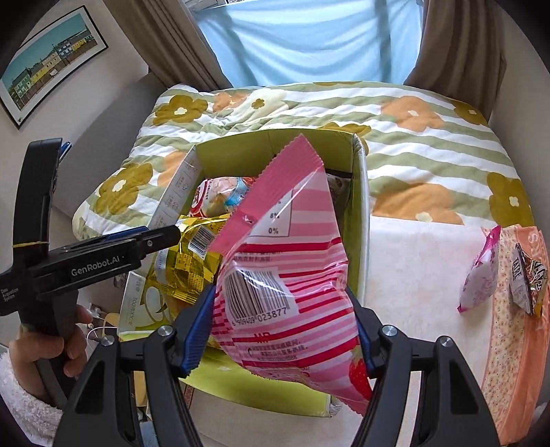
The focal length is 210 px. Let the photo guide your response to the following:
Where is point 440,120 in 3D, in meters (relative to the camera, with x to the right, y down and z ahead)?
(0.699, -0.482, 0.587)

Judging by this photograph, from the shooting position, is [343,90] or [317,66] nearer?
[343,90]

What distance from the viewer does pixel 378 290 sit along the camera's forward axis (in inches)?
10.06

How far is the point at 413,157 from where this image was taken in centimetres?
54.0

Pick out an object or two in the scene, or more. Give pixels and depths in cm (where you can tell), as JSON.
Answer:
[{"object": "small pink packet", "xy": [480, 275]}, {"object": "box", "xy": [361, 206]}, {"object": "pink striped packet", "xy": [285, 275], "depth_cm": 9.1}, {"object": "floral striped quilt", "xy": [413, 138], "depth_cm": 58.2}, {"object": "gold packet", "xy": [193, 265], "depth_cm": 20.3}, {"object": "dark packet", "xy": [526, 279]}]

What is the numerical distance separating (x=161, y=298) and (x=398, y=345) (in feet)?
0.910

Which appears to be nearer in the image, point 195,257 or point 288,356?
point 288,356

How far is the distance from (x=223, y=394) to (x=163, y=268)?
0.464ft

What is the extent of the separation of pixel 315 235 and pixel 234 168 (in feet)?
0.841

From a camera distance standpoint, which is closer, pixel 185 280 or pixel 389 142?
pixel 185 280

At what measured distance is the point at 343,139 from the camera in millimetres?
236

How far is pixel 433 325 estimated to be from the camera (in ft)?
0.682

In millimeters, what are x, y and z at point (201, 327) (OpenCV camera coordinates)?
(-35, 43, 87)

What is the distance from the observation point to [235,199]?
25.3 centimetres

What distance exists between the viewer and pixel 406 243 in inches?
10.61

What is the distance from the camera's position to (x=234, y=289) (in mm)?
90

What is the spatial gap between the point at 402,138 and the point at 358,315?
750 millimetres

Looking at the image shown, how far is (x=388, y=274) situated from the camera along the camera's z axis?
261 millimetres
